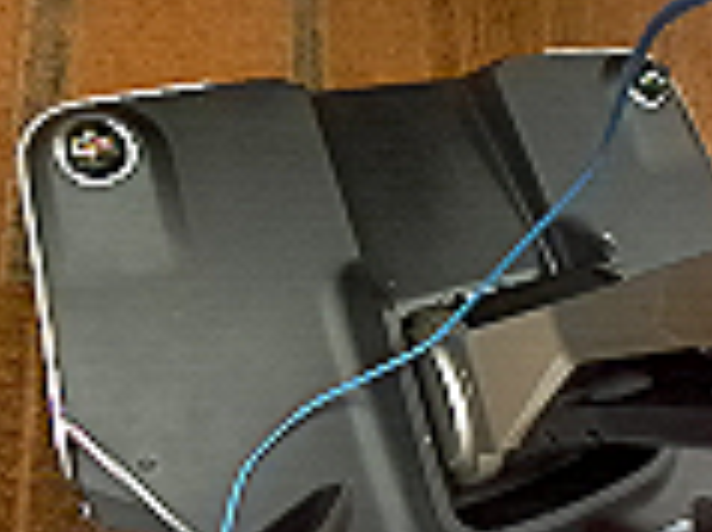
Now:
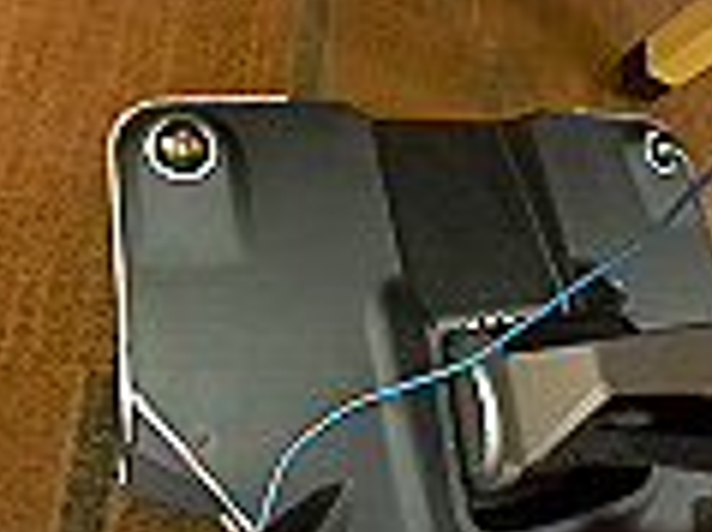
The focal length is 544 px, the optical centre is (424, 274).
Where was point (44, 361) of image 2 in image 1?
[24, 393]
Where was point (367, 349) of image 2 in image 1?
[326, 343]
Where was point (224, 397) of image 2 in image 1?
[169, 415]
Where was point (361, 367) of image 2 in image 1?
[320, 364]
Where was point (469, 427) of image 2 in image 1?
[439, 415]
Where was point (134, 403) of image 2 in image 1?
[69, 433]
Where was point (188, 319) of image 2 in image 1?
[122, 335]
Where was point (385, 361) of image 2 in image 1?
[346, 354]
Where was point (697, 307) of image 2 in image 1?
[698, 248]
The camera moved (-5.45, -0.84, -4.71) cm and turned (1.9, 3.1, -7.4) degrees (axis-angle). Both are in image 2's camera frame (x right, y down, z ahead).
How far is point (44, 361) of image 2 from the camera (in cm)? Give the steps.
Match in image 1: (24, 393)
Lens distortion: small
Without the rotation = (24, 393) rotated by (-1.9, -3.1, 7.4) degrees = (-40, 360)
Shift in x = -40 - 44 = -84 px
Pixels from centre = -40 - 424 = -464 px
Depth = (focal length × move right - pixels from centre × move ahead) / shift = (544 × (-5.45) - (-464) × (-4.71)) / (-84) = (-2964.8 - 2185.44) / (-84) = -5150.24 / (-84) = 61.3 cm
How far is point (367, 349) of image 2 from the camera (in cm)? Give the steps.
Match in image 1: (326, 343)
Lens distortion: small
Without the rotation = (326, 343) rotated by (-1.9, -3.1, 7.4) degrees = (285, 347)
Shift in x = 285 - 367 = -82 px
Pixels from centre = 285 - 424 = -139 px
Depth = (focal length × move right - pixels from centre × move ahead) / shift = (544 × (-5.45) - (-139) × (-4.71)) / (-82) = (-2964.8 - 654.69) / (-82) = -3619.49 / (-82) = 44.1 cm
